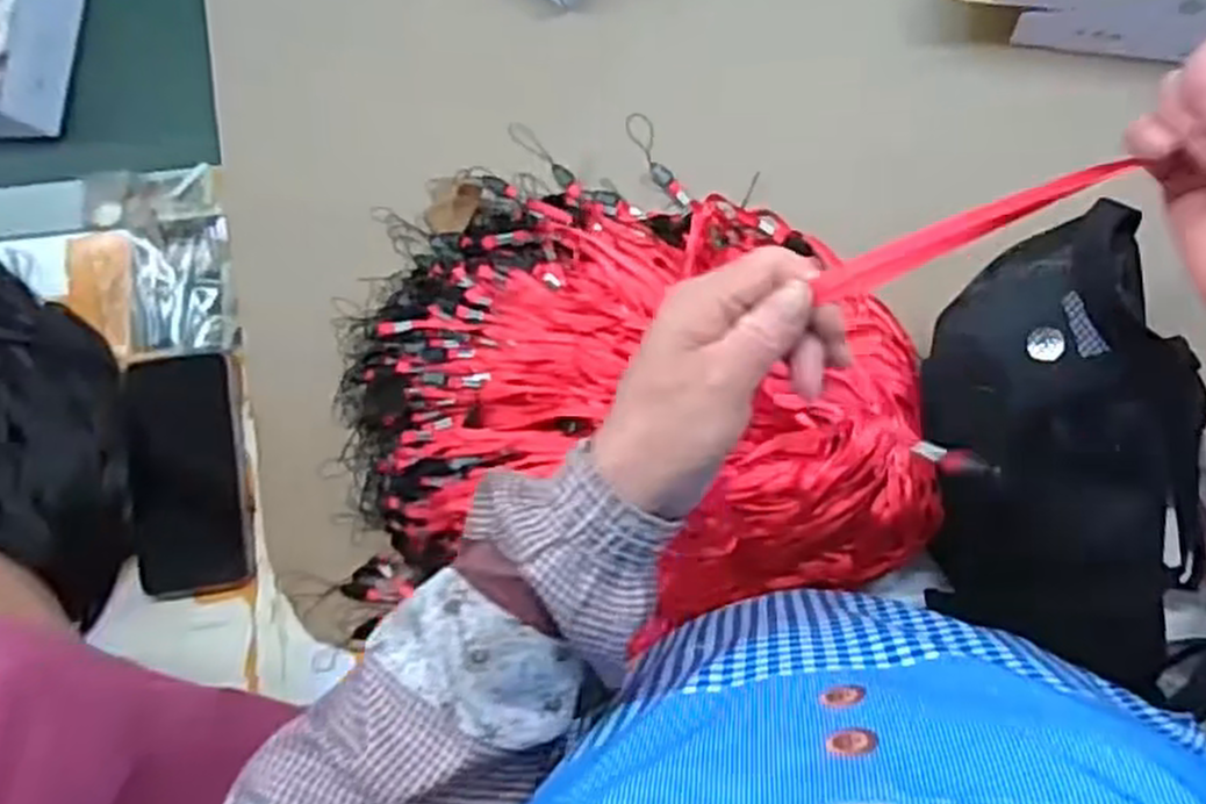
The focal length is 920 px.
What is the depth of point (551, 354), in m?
0.567
